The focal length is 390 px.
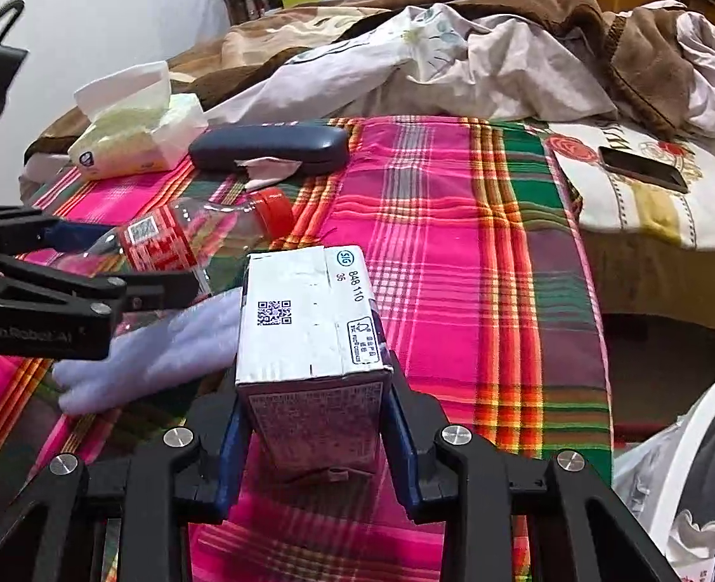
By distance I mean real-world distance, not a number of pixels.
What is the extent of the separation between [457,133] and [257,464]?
0.973 ft

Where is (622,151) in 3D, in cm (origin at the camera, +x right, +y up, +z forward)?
(43.6, 21.1, 49.6)

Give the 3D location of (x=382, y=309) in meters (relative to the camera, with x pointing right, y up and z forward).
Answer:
(0.012, -0.009, 0.197)

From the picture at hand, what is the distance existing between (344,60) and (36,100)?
4.229 feet

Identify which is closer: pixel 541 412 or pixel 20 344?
pixel 20 344

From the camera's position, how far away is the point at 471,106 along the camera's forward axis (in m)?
0.541

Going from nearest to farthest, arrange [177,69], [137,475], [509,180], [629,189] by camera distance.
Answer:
[137,475] < [509,180] < [629,189] < [177,69]

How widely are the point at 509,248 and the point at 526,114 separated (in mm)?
499

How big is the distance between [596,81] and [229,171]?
662mm

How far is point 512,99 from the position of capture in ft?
1.871

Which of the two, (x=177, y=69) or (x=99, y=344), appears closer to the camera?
(x=99, y=344)

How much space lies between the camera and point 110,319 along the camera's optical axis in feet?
0.364

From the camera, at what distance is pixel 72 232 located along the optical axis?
173 millimetres

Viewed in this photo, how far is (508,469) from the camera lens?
7.5 centimetres

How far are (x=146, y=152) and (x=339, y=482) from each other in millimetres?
333

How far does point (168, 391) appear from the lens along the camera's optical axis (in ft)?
0.562

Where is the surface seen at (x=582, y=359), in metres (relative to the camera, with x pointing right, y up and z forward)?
(0.108, -0.034, 0.163)

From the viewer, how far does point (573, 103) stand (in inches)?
22.05

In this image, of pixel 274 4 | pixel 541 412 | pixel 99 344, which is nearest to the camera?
pixel 99 344

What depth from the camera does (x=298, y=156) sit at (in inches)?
11.10

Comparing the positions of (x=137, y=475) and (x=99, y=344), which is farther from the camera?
(x=99, y=344)

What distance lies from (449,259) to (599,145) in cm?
50.9

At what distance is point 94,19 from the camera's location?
1.054m
